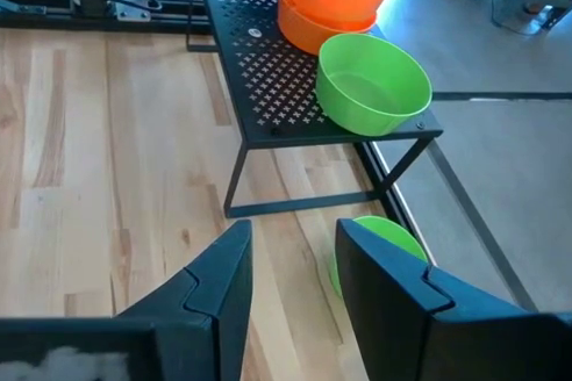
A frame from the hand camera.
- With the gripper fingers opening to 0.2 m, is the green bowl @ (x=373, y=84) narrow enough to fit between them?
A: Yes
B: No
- A
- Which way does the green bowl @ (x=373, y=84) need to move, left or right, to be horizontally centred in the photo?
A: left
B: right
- A
